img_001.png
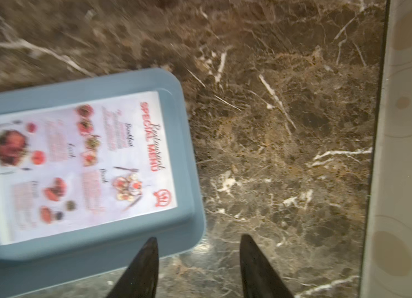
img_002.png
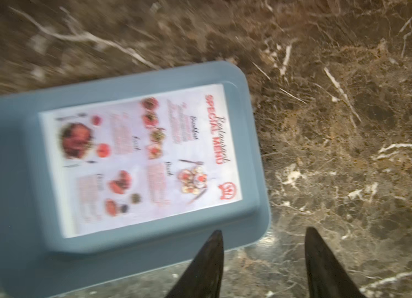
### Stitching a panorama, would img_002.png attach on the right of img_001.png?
no

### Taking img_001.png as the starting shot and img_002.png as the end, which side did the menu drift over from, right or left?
left

